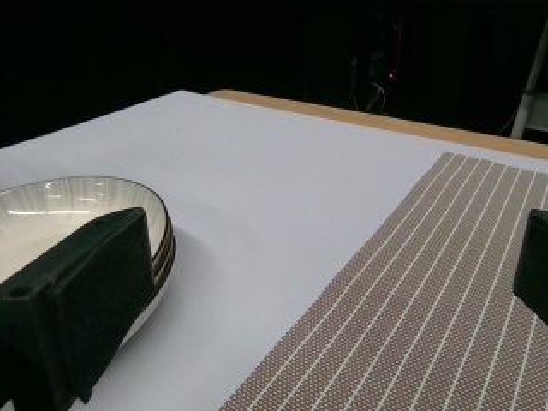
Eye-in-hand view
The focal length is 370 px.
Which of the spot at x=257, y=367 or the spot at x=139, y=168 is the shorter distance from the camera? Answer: spot at x=257, y=367
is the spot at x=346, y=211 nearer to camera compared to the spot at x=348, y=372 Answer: no
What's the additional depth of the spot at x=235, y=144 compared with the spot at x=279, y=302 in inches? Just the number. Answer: 8.6
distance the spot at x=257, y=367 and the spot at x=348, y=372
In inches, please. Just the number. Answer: 1.9
